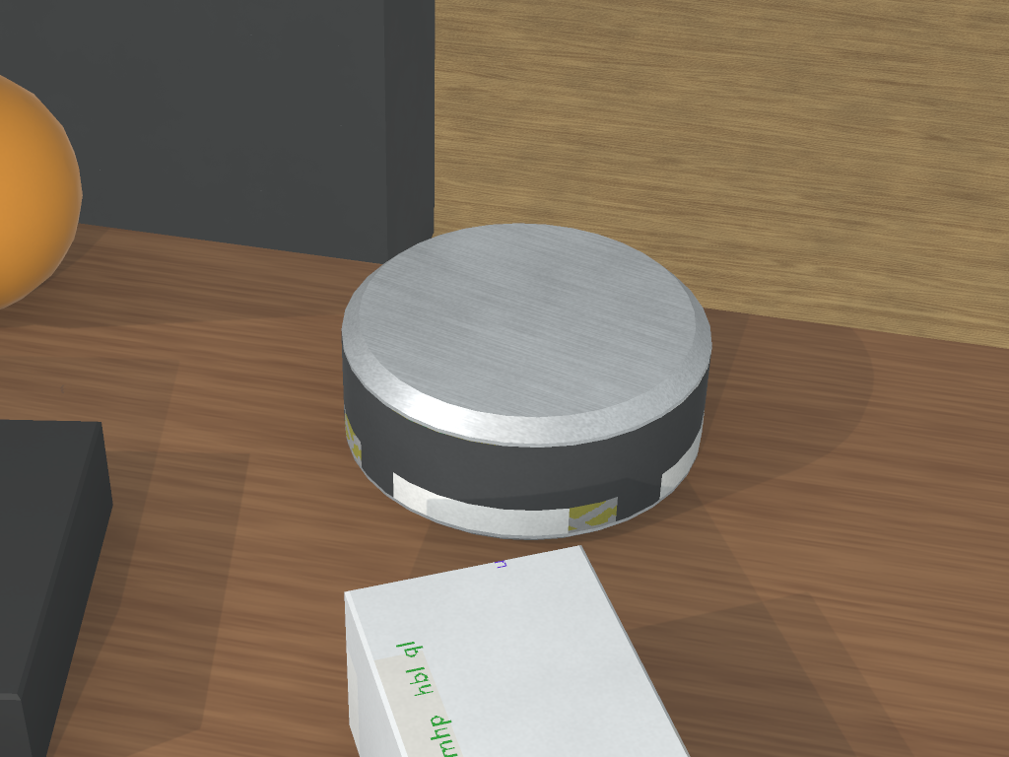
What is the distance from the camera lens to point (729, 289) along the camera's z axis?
5.993 ft

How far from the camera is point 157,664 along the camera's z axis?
36.5 cm

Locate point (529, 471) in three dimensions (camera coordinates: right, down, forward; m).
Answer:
(0.005, 0.020, 0.380)

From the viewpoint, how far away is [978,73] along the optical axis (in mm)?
2227

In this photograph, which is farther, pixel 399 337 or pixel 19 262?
pixel 19 262

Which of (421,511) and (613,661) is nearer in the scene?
(613,661)

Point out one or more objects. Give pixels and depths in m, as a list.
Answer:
- can [524,380]: 0.387 m

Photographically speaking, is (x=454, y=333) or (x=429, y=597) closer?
(x=429, y=597)

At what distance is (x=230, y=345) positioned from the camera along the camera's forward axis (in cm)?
45.4

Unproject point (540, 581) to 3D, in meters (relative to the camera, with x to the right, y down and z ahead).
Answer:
(0.007, 0.038, 0.333)

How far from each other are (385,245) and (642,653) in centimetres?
132.7

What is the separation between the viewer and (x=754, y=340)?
0.46 meters

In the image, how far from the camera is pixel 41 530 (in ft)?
1.18

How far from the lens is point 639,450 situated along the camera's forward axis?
0.39m

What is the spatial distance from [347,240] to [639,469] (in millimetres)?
1314

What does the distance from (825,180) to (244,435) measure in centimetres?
165.4

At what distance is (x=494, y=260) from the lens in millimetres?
424

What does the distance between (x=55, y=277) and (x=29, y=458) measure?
111mm
